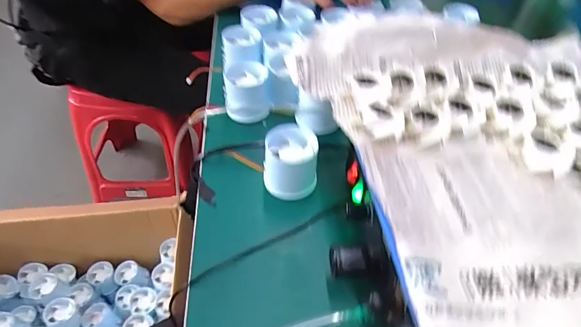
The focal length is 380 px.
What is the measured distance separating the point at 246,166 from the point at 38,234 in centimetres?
61.4

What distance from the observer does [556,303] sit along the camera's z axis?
0.230m

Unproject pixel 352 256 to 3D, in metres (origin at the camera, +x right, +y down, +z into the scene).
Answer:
(0.048, 0.073, 0.296)

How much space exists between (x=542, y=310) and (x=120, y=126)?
145.7 cm

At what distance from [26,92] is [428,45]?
3.541 feet

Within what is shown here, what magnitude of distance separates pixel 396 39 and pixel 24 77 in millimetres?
1023

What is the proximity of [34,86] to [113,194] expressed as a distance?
0.379 metres

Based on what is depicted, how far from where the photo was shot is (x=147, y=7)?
70.6cm

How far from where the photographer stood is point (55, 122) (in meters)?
1.084

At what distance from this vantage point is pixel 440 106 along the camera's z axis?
0.338m

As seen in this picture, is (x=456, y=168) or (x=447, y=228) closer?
(x=447, y=228)

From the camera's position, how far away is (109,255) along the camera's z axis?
83.1 centimetres

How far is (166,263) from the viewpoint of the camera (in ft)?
2.574

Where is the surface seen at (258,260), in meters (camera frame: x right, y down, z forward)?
(-0.029, 0.088, 0.344)

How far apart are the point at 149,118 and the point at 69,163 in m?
0.330

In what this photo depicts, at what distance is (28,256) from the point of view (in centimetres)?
80.8

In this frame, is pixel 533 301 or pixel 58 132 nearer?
pixel 533 301

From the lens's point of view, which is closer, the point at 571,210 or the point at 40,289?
the point at 571,210

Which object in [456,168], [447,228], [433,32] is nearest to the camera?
[447,228]

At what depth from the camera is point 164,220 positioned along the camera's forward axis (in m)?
0.779

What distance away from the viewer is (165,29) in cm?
73.1

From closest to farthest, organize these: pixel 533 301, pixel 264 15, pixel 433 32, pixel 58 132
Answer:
pixel 533 301
pixel 433 32
pixel 264 15
pixel 58 132

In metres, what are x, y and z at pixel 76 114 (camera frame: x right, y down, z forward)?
(-0.590, -0.137, 1.048)
